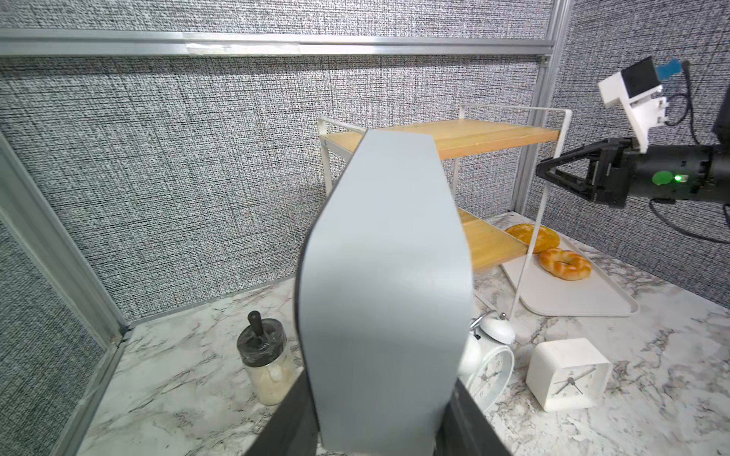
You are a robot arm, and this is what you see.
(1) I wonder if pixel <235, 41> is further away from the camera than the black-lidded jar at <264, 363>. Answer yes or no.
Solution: Yes
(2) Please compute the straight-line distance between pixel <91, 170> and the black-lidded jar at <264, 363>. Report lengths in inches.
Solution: 18.4 inches
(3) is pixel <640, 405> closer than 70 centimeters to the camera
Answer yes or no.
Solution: Yes
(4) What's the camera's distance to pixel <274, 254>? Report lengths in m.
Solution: Approximately 0.654 meters.
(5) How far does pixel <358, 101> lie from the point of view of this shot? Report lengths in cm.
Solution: I'd estimate 60.8 centimeters.
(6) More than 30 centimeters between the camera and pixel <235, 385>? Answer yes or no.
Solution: Yes
